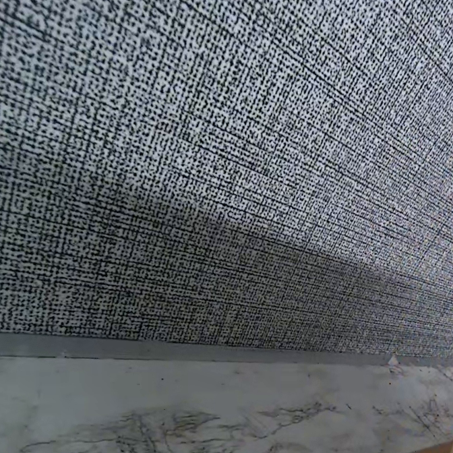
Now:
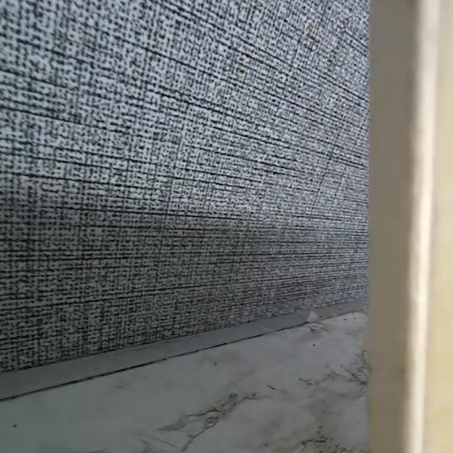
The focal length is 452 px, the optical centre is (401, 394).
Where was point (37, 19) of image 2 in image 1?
[263, 105]
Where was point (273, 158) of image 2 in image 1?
[393, 225]
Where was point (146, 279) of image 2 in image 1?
[275, 297]
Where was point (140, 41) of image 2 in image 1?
[323, 127]
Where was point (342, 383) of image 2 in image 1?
[408, 421]
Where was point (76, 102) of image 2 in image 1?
[269, 161]
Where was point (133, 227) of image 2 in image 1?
[277, 255]
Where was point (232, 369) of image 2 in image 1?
[320, 384]
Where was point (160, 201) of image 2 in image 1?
[302, 241]
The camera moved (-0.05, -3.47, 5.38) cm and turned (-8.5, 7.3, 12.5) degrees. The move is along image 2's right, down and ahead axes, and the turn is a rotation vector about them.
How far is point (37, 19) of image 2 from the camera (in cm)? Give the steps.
Same point in image 1: (263, 105)
Lens distortion: small, but non-square pixels can throw off triangulation
Depth: about 24.0 cm
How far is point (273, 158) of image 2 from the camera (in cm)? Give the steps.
Same point in image 1: (393, 225)
Lens distortion: small, but non-square pixels can throw off triangulation
Depth: about 42.8 cm
